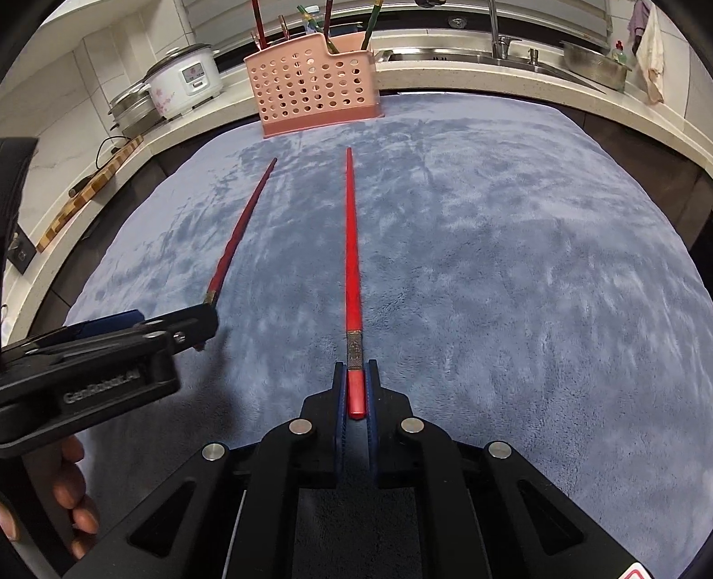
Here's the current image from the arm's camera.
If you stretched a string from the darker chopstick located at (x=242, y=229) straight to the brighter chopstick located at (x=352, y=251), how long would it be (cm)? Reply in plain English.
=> The darker chopstick located at (x=242, y=229) and the brighter chopstick located at (x=352, y=251) sit about 10.5 cm from each other.
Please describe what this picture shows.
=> A black two-fingered gripper holds a bright red chopstick above a blue-grey covered surface in a kitchen, with a darker red chopstick held by another black gripper on the left and a pink perforated holder in the background.
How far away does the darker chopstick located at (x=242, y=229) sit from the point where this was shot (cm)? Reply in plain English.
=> The depth of the darker chopstick located at (x=242, y=229) is 21.3 cm.
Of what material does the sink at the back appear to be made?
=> Stainless steel
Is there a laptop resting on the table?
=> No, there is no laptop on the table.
